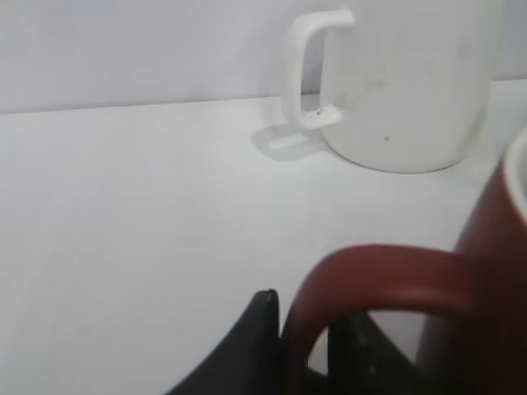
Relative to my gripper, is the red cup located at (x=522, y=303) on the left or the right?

right

